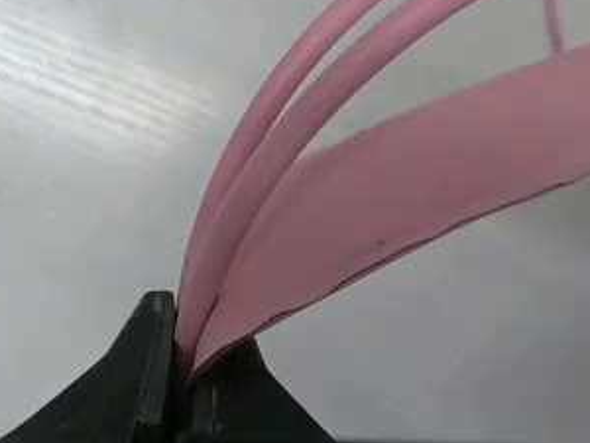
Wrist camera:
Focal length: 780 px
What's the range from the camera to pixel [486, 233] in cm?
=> 39 cm
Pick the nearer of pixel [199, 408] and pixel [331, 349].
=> Pixel [199, 408]
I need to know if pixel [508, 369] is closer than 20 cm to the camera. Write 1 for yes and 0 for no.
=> 0
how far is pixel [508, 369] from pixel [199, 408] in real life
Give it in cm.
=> 33 cm
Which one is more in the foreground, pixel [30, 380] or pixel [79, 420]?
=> Pixel [79, 420]
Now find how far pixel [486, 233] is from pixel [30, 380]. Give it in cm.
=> 23 cm
